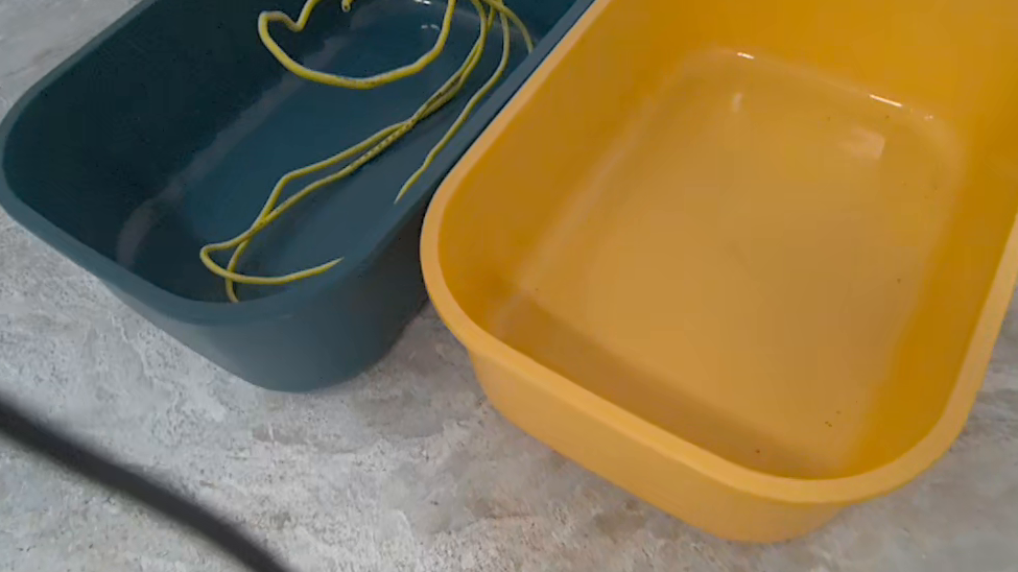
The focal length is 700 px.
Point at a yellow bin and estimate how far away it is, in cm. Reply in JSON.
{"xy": [728, 227], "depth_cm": 29.5}
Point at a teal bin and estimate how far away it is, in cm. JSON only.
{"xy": [143, 152], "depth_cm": 30.9}
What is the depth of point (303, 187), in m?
0.319
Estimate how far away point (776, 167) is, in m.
0.308
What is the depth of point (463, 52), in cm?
35.7
